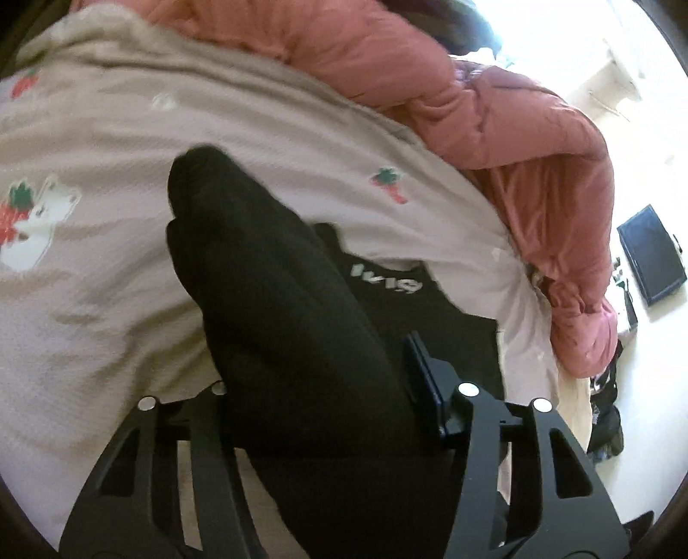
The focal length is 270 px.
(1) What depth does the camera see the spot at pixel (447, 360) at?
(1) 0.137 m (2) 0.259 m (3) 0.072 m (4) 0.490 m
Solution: 2
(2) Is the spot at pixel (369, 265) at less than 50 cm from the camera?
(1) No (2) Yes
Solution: 2
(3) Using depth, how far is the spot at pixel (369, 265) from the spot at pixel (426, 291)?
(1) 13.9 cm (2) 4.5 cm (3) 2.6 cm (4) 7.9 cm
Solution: 4
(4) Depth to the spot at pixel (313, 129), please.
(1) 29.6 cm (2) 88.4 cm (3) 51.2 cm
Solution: 1
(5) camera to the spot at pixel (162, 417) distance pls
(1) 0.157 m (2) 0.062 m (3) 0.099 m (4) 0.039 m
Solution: 2
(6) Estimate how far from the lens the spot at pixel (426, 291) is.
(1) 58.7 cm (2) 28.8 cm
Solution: 2
